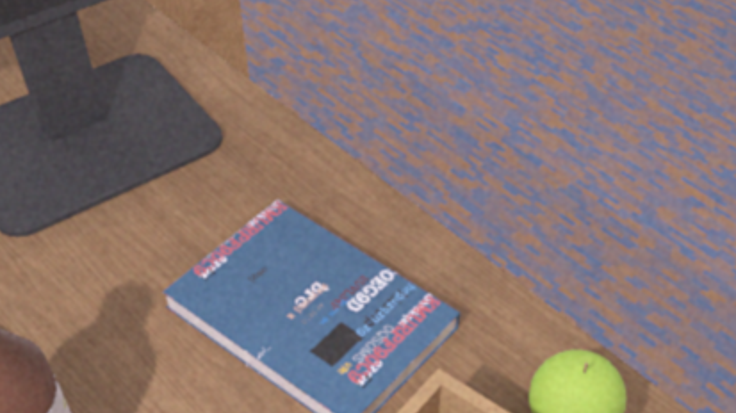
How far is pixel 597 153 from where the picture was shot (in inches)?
89.91

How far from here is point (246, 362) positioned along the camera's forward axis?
2.553 ft

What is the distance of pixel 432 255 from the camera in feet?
2.81

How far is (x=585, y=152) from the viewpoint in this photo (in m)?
2.29

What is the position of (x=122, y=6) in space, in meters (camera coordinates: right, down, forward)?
(-0.263, -0.213, 1.110)

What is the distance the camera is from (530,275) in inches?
79.96

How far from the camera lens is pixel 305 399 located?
0.74 m

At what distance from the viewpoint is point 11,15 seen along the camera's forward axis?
0.84m

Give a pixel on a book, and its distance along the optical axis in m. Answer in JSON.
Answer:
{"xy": [312, 315], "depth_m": 0.786}

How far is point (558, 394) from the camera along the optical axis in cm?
68.7
